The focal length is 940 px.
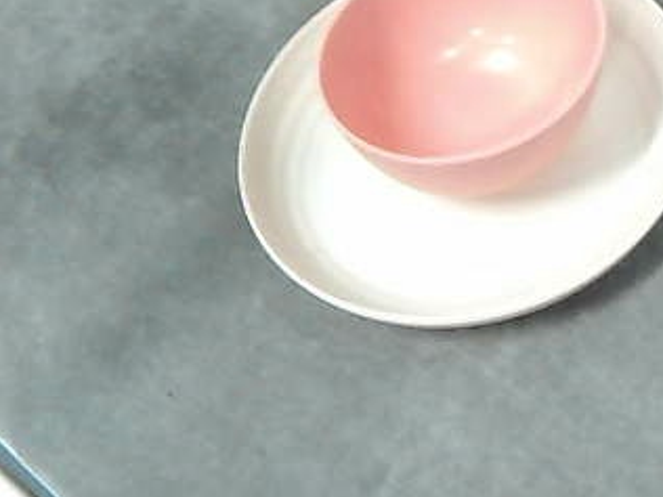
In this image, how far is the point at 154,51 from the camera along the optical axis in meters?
0.53

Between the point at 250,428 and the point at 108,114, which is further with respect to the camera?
the point at 108,114

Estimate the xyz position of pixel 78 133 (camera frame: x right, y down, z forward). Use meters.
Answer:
(-0.129, -0.058, 0.517)

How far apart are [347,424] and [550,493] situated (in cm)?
8.8

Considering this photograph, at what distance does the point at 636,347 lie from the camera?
1.165 ft

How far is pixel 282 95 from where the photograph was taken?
0.46 meters

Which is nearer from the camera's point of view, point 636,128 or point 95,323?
point 636,128

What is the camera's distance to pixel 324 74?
40.3 cm

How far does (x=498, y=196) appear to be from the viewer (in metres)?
0.41

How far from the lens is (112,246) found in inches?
18.51

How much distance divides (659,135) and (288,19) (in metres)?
0.21

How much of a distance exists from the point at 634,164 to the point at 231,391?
19.6cm

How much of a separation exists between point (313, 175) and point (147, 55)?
14.3 centimetres

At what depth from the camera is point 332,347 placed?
40.2 centimetres

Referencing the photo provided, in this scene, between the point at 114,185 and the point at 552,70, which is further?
the point at 114,185

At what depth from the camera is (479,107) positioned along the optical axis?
43.3 centimetres

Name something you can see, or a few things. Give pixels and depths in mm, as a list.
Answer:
- white plate (435, 256): 401 mm
- red bowl (466, 61): 441 mm

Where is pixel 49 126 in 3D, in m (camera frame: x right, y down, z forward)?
(-0.146, -0.062, 0.526)
